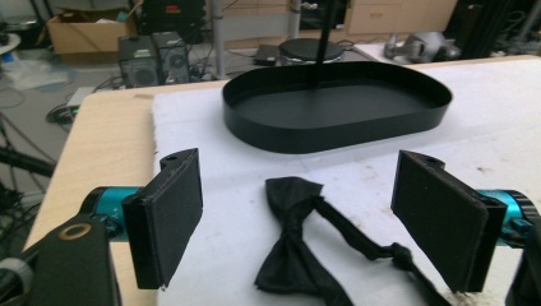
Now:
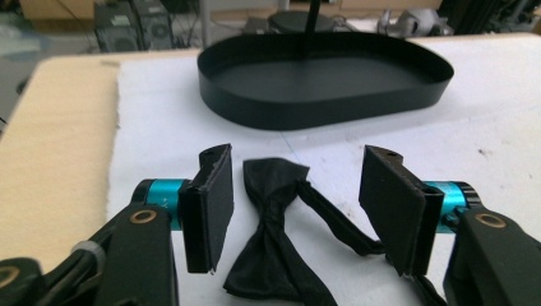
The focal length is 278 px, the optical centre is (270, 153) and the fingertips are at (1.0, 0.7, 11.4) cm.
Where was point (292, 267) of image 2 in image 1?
[312, 268]
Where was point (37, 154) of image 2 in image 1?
[88, 177]
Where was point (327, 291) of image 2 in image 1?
[342, 288]
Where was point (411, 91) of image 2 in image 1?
[415, 115]
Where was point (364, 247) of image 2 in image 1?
[373, 253]
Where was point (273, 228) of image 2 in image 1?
[294, 236]
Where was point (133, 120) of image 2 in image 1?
[168, 146]
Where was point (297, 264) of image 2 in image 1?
[316, 266]
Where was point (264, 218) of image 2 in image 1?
[286, 228]
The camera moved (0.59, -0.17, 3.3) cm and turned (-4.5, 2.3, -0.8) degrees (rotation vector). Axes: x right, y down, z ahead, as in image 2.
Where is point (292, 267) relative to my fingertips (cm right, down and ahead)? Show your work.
Same point in image 1: (312, 268)
Lens distortion: small
With the camera's turn undone = (312, 268) rotated by (4.5, -2.3, 0.8) degrees = (298, 243)
Shift in y = 243 − 267 = -24 px
Pixels from centre = 243 − 153 = 90 px
Depth = (focal length × move down − pixels from centre × move ahead) / shift = (278 × (-0.17) − 90 × 3.3) / (-24) = (-47.26 − 297) / (-24) = -344.26 / (-24) = 14.3 cm
Right of the camera = (x − centre x) × depth / focal length = (292 − 270) × 14.3 / 278 = 1.1 cm
Down from the camera = (y − centre y) × depth / focal length = (267 − 153) × 14.3 / 278 = 5.9 cm
From the fingertips = (right, down, depth) − fingertips = (1.1, 5.9, 14.3) − (1.0, 0.7, 11.4) = (0.1, 5.2, 2.9) cm
Is that point where the fingertips would close? no
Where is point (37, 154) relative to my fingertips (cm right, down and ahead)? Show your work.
Same point in image 1: (88, 177)
Lens distortion: small
With the camera's turn undone = (88, 177) rotated by (4.5, -2.3, 0.8) degrees = (72, 153)
Shift in x = 72 − 37 = 35 px
Pixels from centre = 72 − 270 = -198 px
Depth = (focal length × move right − pixels from centre × move ahead) / shift = (278 × 0.59 − (-198) × 3.3) / 35 = (164.02 − (-653.4)) / 35 = 817.42 / 35 = 23.4 cm
Right of the camera ≈ -19.9 cm
Down from the camera ≈ 0.2 cm
From the fingertips = (right, down, depth) − fingertips = (-19.9, 0.2, 23.4) − (1.0, 0.7, 11.4) = (-20.9, -0.5, 12.0) cm
Is that point where the fingertips would close? no
